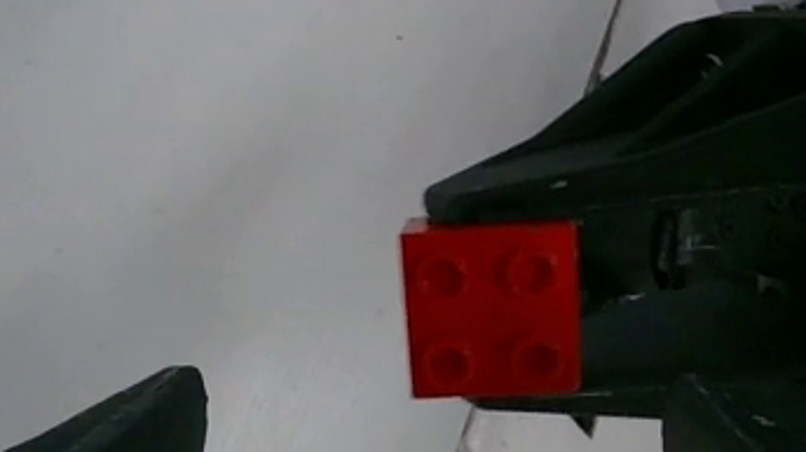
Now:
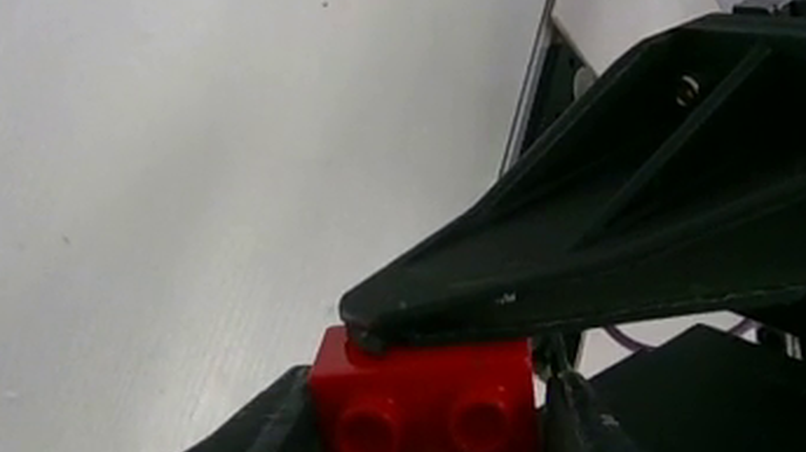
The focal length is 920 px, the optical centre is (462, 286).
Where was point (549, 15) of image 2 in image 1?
[597, 71]
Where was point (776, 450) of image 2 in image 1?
[783, 357]
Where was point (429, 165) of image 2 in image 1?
hidden
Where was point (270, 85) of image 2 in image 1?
[346, 101]
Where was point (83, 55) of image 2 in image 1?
[192, 52]
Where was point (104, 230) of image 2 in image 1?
[193, 207]
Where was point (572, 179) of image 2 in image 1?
[627, 129]
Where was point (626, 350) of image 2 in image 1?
hidden
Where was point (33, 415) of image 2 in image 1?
[116, 362]
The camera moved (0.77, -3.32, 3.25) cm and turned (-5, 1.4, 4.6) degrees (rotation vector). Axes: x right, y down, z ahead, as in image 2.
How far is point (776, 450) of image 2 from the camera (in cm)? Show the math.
Same point in image 1: (783, 357)
Lens distortion: small
Corrected for the turn = (783, 357) rotated by (5, -1.4, -4.6) degrees = (759, 252)
Parallax in y = 252 - 450 = -198 px
Pixels from centre = 252 - 286 = -34 px
Depth = (focal length * move down - pixels from centre * move ahead) / parallax = (920 * (-3.32) - (-34) * 3.25) / (-198) = (-3054.4 - (-110.5)) / (-198) = -2943.9 / (-198) = 14.9 cm
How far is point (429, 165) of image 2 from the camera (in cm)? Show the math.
Same point in image 1: hidden, so can't triangulate
Estimated depth ~ 46.6 cm
